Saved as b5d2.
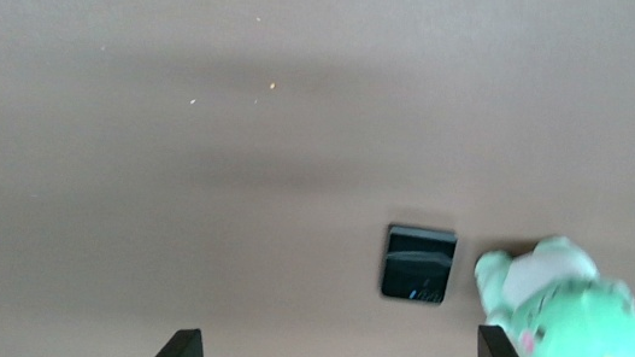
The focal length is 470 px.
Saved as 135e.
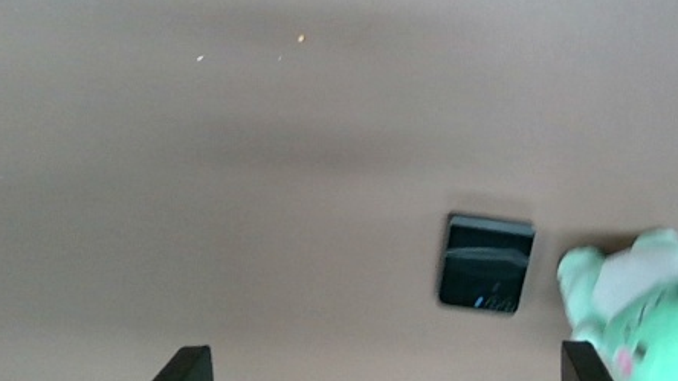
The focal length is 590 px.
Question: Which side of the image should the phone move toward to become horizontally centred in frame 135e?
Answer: left

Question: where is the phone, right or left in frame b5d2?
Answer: right

